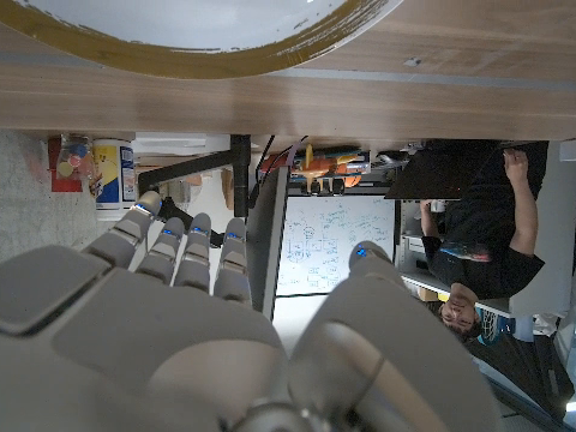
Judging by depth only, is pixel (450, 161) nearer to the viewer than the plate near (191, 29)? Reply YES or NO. NO
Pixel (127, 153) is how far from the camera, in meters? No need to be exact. 0.69 meters
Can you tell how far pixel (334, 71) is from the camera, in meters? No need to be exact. 0.29 meters
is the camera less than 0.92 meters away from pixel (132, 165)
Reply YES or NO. YES
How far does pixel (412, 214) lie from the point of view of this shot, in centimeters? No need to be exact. 243 centimeters
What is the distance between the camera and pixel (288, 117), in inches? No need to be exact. 17 inches
